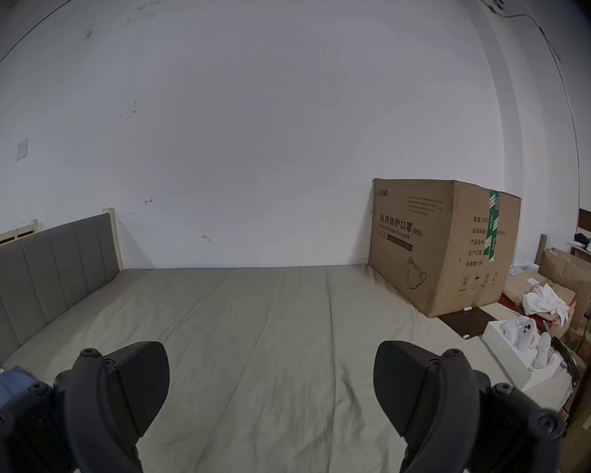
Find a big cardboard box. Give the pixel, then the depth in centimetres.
440,246, 67.1 cm
